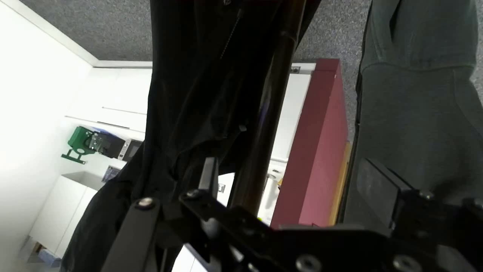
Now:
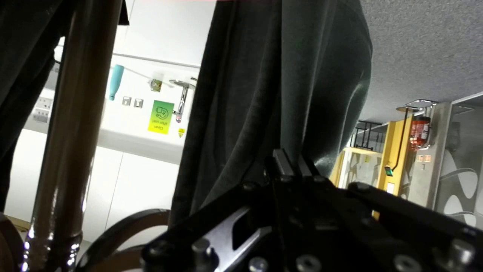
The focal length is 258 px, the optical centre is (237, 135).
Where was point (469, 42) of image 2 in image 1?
out of view
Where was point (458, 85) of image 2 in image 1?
out of view
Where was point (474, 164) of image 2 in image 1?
out of view
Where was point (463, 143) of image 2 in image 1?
out of view
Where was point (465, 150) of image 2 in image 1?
out of view
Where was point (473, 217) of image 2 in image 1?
out of view
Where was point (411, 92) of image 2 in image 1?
out of view
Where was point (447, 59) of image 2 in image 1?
out of view
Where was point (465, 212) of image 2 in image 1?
out of view
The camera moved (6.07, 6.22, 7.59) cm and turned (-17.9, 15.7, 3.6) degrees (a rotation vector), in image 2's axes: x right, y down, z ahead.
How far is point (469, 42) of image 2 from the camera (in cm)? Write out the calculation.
In image 1: out of view, so can't triangulate
Depth ≈ 227.6 cm
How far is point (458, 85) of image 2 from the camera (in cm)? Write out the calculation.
In image 1: out of view, so can't triangulate
Depth ≈ 319.5 cm
